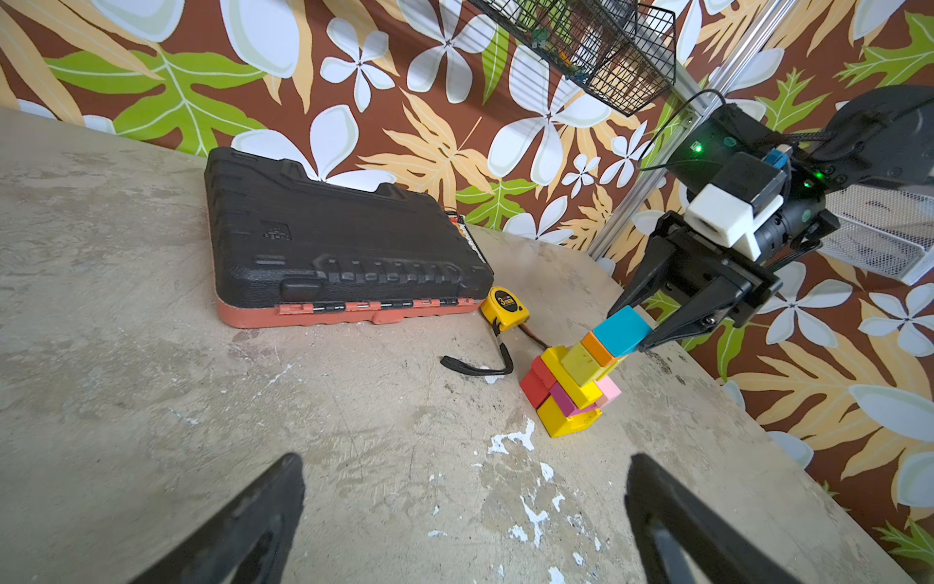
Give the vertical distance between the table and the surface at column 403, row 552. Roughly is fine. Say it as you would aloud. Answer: zero centimetres
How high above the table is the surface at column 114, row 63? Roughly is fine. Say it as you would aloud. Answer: five centimetres
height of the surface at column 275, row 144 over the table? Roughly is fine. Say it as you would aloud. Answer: two centimetres
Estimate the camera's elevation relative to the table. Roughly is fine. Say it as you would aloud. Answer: twenty-two centimetres
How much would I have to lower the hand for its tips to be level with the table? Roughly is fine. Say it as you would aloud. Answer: fourteen centimetres
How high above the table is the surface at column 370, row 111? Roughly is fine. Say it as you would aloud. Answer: eleven centimetres
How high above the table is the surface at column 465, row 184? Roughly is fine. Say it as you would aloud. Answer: five centimetres
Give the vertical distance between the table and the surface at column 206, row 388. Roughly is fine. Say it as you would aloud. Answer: zero centimetres
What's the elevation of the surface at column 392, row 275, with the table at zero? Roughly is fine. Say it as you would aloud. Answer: six centimetres
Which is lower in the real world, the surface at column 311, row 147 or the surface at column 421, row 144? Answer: the surface at column 311, row 147
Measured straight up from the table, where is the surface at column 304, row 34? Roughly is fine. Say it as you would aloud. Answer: sixteen centimetres
